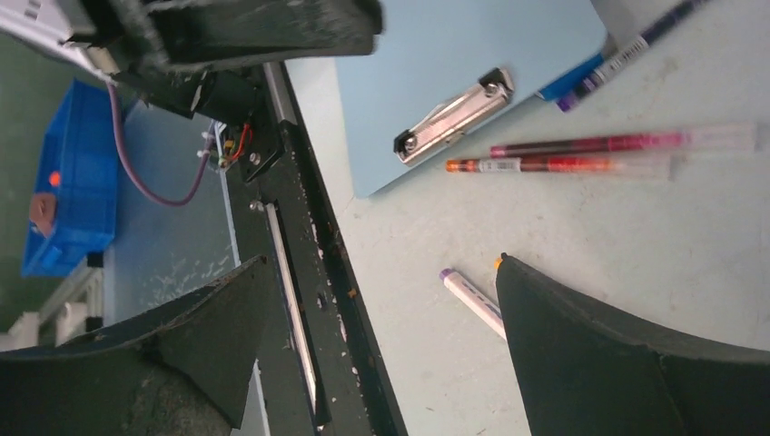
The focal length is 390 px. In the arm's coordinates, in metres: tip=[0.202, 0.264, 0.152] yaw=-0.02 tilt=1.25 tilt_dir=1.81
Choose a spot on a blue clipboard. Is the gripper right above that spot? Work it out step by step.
Blue clipboard: pixel (450, 41)
Where the gripper would land: (515, 290)
Gap right in the image ≈ -0.027 m
Gap up in the image ≈ 0.196 m
Image right, in the arm's axes = (cos(yaw), sin(yaw)) = (cos(-0.02), sin(-0.02)) = (1.000, -0.020)
Image up, in the arm's axes = (-sin(yaw), cos(yaw)) = (0.020, 1.000)
Move = gap right * image right + gap up * image up = -0.027 * (1.000, -0.020) + 0.196 * (0.020, 1.000) = (-0.023, 0.197) m
New position = tip + move = (0.202, 0.264) + (-0.023, 0.197) = (0.179, 0.461) m
Length of the move = sqrt((-0.023)^2 + 0.197^2) = 0.198 m
Lined up (within 0.02 m)? 0.198 >= 0.02, so no
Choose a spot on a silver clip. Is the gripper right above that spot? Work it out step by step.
Silver clip: pixel (468, 108)
Where the gripper would land: (515, 290)
Gap right in the image ≈ -0.013 m
Gap up in the image ≈ 0.126 m
Image right, in the arm's axes = (cos(yaw), sin(yaw)) = (cos(-0.02), sin(-0.02)) = (1.000, -0.020)
Image up, in the arm's axes = (-sin(yaw), cos(yaw)) = (0.020, 1.000)
Move = gap right * image right + gap up * image up = -0.013 * (1.000, -0.020) + 0.126 * (0.020, 1.000) = (-0.010, 0.126) m
New position = tip + move = (0.202, 0.264) + (-0.010, 0.126) = (0.192, 0.390) m
Length of the move = sqrt((-0.010)^2 + 0.126^2) = 0.126 m
Lined up (within 0.02 m)? 0.126 >= 0.02, so no
